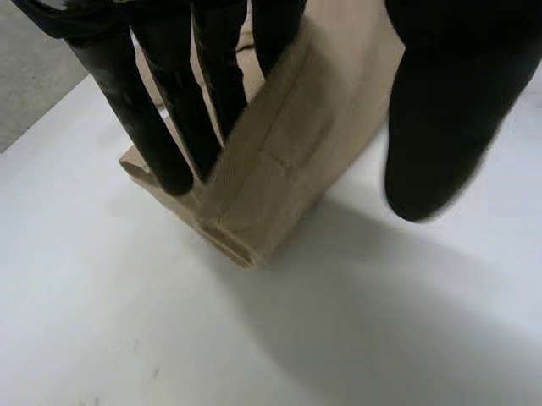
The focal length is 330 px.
- Hey, which is nearer the camera, pixel (81, 89) or pixel (239, 269)?
- Pixel (239, 269) is closest.
- Need depth of pixel (73, 90) from the camera. [centimetres] Roughly is fine.
- 58 cm or so.
- How much distance separates the camera from pixel (46, 117), in centimetres? Roughly is fine.
- About 56 cm.
- the depth at pixel (77, 106), in centimetres? Roughly is fine.
- I'd estimate 52 cm.
